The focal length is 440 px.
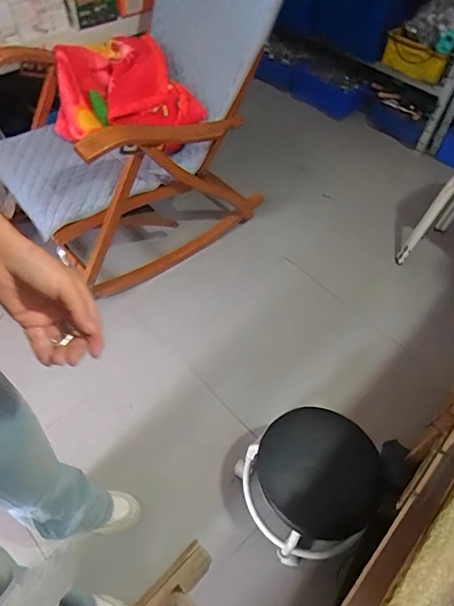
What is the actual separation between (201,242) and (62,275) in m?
1.375

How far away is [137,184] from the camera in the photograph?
1.382 metres

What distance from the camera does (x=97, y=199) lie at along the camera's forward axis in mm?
1279

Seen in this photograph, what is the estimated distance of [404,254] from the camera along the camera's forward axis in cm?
172.2

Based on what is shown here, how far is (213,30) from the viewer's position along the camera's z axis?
4.564 ft

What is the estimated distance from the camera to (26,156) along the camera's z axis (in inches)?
55.43

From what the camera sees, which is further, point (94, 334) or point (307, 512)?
point (307, 512)

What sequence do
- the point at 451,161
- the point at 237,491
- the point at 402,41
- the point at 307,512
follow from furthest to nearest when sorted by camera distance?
the point at 451,161
the point at 402,41
the point at 237,491
the point at 307,512

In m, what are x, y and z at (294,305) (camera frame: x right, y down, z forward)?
(0.257, 0.008, 1.660)

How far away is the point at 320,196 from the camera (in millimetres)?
1975

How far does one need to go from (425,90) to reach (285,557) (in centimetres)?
202.6

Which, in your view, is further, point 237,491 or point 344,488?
point 237,491

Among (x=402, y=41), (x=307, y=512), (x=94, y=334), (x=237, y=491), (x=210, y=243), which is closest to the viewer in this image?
(x=94, y=334)

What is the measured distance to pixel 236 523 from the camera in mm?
1174

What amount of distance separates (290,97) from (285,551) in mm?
2106

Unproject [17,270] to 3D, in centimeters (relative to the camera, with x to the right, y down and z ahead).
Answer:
(-18.1, -2.8, 37.9)

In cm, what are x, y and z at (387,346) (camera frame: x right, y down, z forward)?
(54.2, 14.7, 148.6)

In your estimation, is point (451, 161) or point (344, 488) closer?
point (344, 488)

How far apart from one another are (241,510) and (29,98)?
1.589 meters

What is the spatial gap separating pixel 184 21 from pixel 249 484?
142.4cm

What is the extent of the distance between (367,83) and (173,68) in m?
1.186

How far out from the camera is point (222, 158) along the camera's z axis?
2.101 metres

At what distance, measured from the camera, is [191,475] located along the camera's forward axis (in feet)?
4.114
